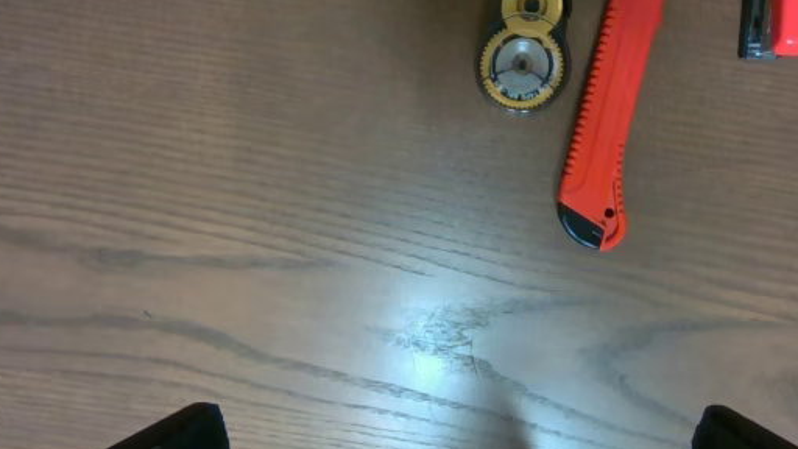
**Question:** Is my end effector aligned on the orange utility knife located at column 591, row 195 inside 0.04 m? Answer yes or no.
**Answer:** No

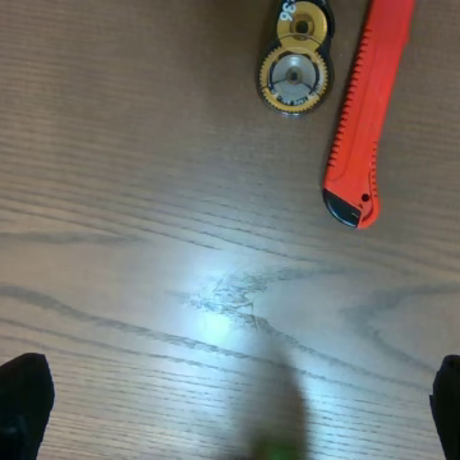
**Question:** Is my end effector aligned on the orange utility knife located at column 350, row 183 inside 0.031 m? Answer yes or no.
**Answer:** No

